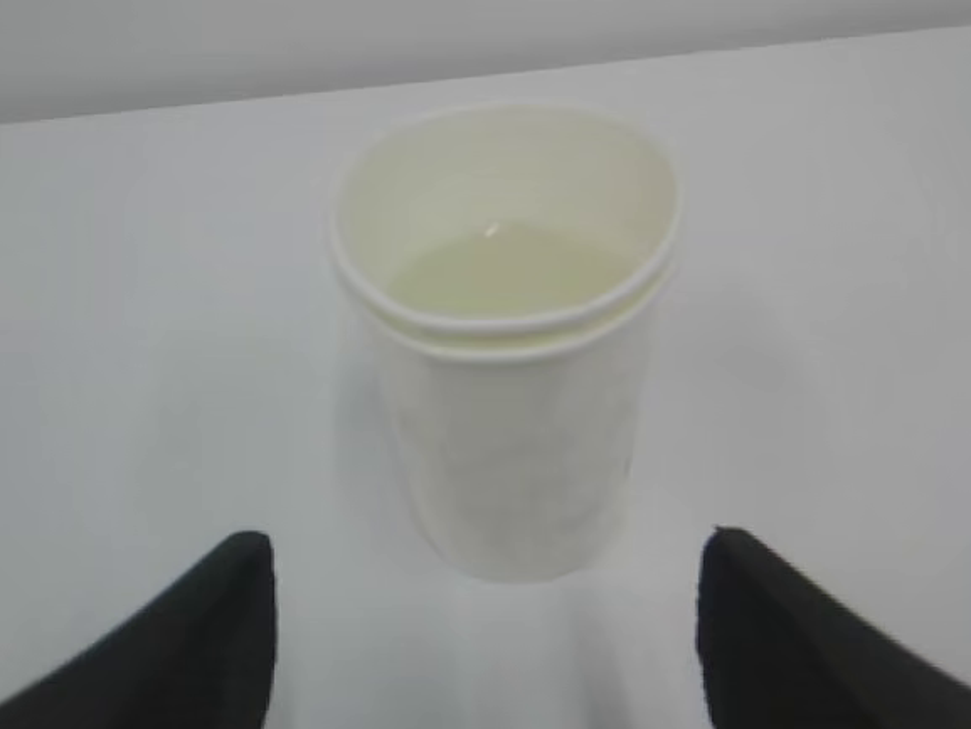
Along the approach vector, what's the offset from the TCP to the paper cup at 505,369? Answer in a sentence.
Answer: Along the tool axis, the paper cup at 505,369 sits beyond the tool tip by 1.1 in.
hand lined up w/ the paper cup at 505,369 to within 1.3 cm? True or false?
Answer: False
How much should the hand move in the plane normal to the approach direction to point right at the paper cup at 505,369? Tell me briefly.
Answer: Go 0.1 in to the right and 1.1 in up.
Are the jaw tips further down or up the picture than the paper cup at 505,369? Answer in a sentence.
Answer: The jaw tips are further down in the picture.
